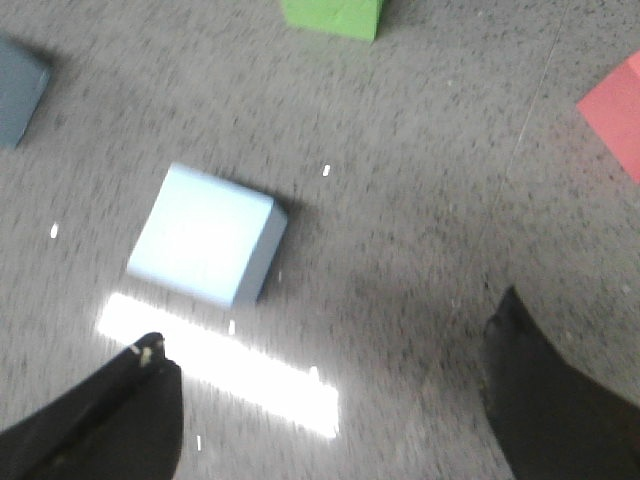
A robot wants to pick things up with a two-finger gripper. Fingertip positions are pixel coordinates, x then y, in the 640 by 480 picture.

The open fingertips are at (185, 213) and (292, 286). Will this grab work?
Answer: No

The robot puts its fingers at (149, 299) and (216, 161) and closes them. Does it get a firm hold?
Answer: Yes

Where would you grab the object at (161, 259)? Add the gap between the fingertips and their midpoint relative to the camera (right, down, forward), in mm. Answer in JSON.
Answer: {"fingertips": [[179, 298], [228, 178]], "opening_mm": 73, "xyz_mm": [-64, 5, 281]}

